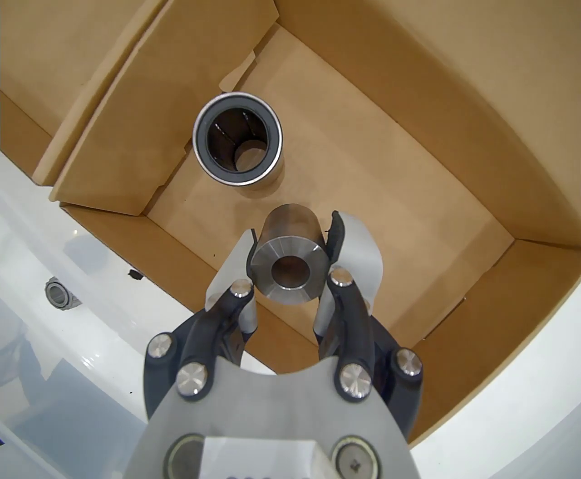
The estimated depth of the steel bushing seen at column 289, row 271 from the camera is 4.2 in.
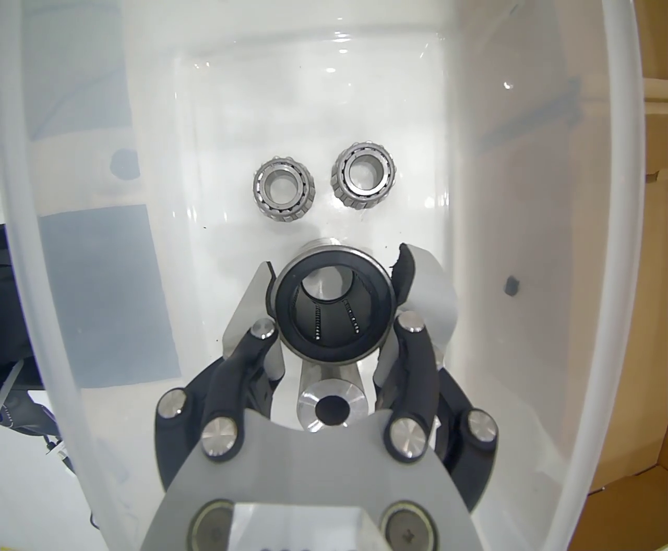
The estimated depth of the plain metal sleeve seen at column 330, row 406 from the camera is 5.0 in.
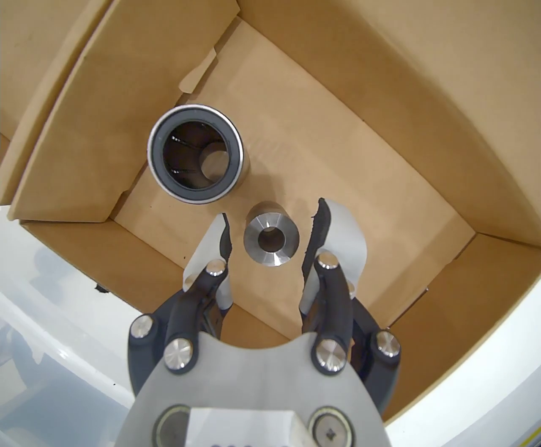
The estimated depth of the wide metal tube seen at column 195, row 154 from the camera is 6.2 in.
